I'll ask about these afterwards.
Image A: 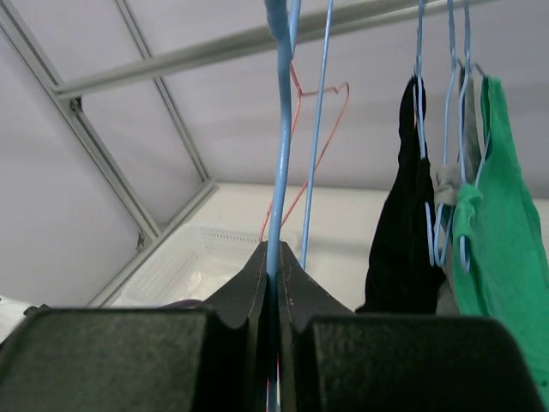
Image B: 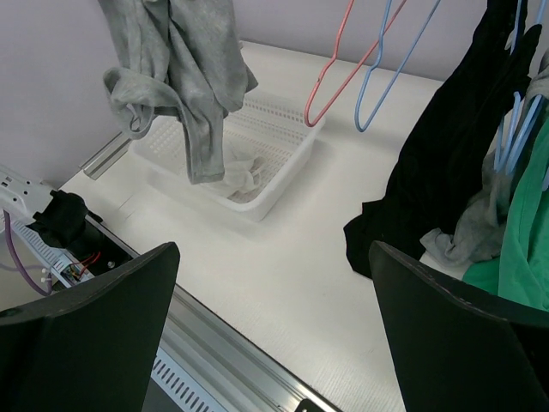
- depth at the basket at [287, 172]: 56.7 cm.
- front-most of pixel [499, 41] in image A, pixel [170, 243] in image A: Pixel [499, 41] in image A.
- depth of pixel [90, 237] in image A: 93.0 cm.
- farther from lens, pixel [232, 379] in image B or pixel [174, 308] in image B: Pixel [174, 308] in image B.
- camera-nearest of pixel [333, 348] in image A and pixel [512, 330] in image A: Pixel [333, 348] in image A.
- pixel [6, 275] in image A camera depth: 77.5 cm.
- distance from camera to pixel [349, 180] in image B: 65.7 cm.
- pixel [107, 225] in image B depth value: 71.8 cm.
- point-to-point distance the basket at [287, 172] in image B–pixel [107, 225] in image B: 42.3 cm.
